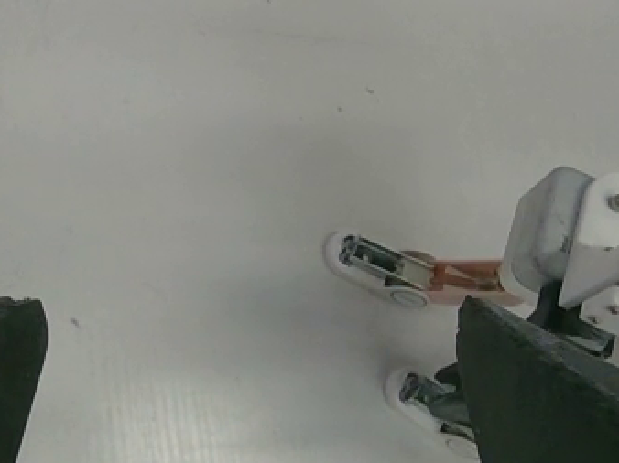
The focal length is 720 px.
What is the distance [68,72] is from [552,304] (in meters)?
0.28

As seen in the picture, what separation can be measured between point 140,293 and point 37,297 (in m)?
0.05

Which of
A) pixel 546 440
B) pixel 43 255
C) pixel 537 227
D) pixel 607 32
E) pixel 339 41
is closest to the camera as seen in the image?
pixel 546 440

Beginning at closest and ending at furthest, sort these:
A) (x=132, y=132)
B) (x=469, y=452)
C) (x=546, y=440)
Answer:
(x=546, y=440) → (x=132, y=132) → (x=469, y=452)

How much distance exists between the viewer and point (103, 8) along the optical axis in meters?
0.40

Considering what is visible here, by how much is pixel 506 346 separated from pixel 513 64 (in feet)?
1.45

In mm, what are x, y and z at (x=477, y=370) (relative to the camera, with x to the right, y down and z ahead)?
(31, 26, 138)

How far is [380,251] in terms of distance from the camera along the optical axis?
420mm

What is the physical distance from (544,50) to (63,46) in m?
0.35

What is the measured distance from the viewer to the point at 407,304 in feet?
1.41

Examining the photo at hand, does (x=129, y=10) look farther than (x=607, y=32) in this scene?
No

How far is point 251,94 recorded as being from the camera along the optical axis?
0.43 meters

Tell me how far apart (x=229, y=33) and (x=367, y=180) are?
0.401 feet

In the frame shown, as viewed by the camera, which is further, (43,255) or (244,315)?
(244,315)

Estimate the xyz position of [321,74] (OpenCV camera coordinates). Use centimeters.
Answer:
(0.7, -9.9, 45.3)

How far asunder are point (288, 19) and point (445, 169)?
140 mm

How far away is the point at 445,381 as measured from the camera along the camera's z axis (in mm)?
383

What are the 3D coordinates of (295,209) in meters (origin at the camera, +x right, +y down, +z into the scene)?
(-0.009, -0.013, 0.420)

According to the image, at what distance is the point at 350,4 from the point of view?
0.48 m

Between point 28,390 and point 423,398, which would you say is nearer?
point 28,390

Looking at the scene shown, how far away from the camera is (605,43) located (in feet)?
1.90

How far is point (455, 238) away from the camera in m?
0.46

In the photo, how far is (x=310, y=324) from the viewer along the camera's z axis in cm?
40.4
